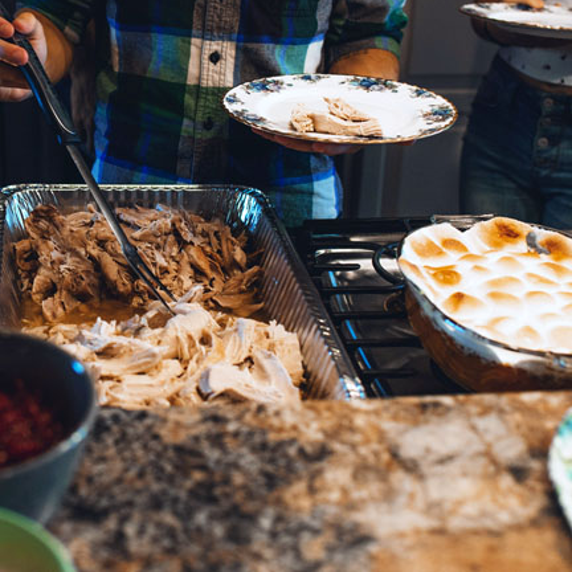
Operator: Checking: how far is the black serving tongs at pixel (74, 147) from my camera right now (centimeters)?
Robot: 128 centimeters.
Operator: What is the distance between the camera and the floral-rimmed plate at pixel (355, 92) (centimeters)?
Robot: 146 centimeters.
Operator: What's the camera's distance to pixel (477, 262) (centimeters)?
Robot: 118 centimeters.
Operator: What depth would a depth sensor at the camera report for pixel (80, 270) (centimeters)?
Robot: 130 centimeters.
